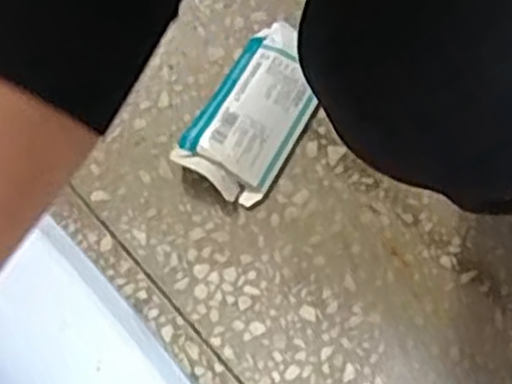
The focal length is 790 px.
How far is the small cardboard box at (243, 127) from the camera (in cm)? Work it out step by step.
Edge pixels: (293, 27), (190, 171)
Actual size ≈ 13.9 cm
Size in pixels = √((293 - 190)² + (171 - 27)²) = 177 px
Distance from the camera = focal length · actual size / size in pixels = 790 · 13.9 / 177 = 62.0 cm
